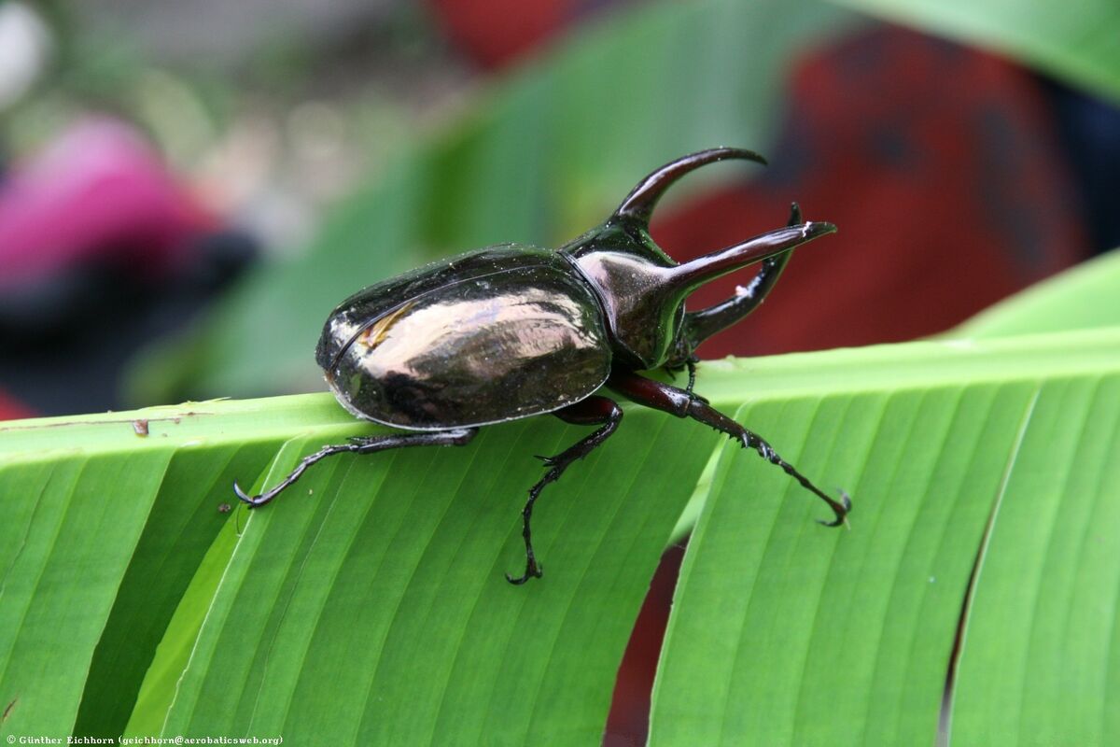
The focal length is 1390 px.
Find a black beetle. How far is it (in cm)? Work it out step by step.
Location: (543, 336)
Edge pixels: (234, 484), (834, 229)
Size in the image = √((834 - 234)² + (484 - 229)²) = 652 px
Actual size ≈ 8.2 cm
Distance = focal length · actual size / size in the image = 1390 · 8.2 / 652 = 17.5 cm
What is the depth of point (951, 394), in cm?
16.7
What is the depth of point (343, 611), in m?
0.155
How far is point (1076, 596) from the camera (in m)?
0.168
